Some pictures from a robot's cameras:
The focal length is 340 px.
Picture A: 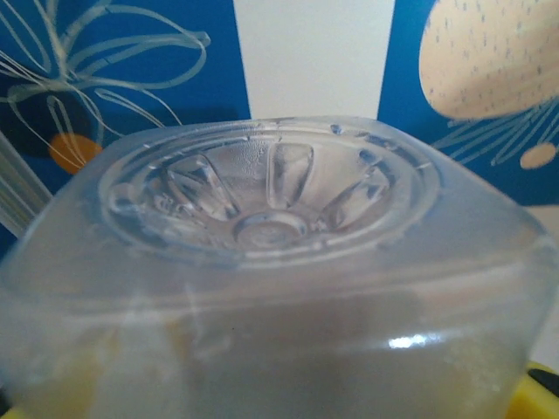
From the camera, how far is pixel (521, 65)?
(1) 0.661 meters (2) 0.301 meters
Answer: 2
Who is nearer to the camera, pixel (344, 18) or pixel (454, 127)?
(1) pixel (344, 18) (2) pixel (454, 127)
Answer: 1
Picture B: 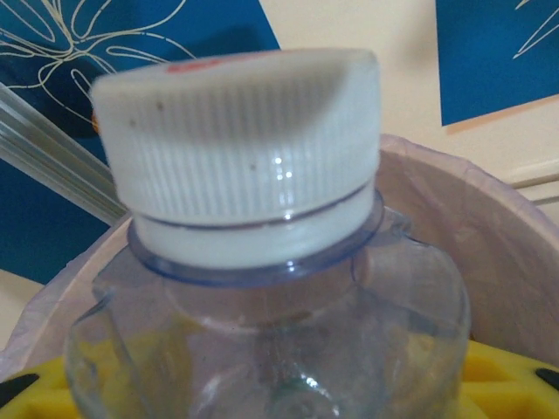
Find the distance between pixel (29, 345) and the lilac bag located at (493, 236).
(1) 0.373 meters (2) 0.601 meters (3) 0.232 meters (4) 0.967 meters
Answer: 3
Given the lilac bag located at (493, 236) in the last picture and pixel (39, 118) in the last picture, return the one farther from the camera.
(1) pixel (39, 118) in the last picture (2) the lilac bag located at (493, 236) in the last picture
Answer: 1
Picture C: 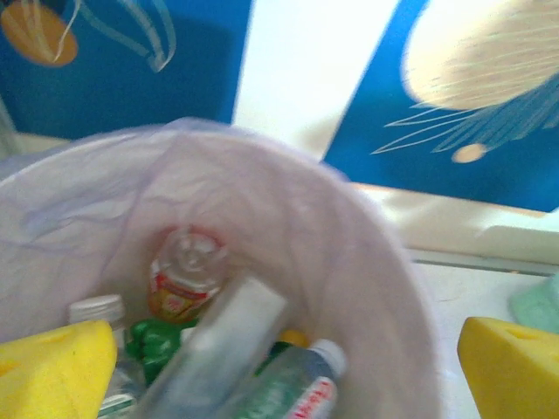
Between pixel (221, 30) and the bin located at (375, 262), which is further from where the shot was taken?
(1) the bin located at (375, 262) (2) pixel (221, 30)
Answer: 2
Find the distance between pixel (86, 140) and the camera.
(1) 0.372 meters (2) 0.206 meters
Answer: 2
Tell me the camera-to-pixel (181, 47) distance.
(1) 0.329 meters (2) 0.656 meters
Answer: 1
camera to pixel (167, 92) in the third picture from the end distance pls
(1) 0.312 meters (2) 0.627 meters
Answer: 1
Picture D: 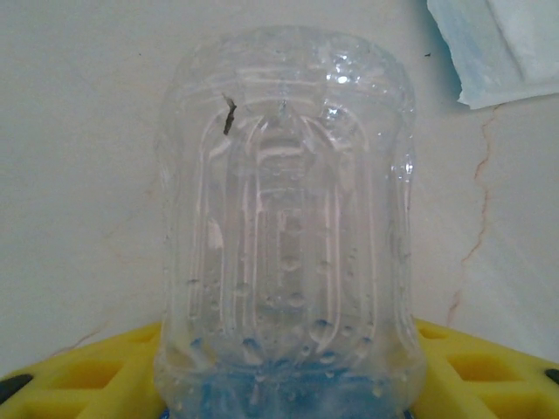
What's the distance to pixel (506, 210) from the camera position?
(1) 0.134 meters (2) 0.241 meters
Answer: 1
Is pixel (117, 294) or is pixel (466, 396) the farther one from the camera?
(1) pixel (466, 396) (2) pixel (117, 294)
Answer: 2
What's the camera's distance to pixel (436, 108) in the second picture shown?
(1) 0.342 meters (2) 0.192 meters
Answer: 1
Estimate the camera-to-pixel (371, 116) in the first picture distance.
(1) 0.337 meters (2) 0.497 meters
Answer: 1
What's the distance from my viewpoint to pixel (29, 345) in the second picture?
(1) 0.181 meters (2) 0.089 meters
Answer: 1
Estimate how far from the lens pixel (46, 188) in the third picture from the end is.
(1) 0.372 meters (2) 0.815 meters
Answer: 1
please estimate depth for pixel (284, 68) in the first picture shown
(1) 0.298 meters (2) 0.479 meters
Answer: 1
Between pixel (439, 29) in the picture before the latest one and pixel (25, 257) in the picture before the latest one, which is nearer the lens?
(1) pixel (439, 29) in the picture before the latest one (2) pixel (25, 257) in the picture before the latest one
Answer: 2
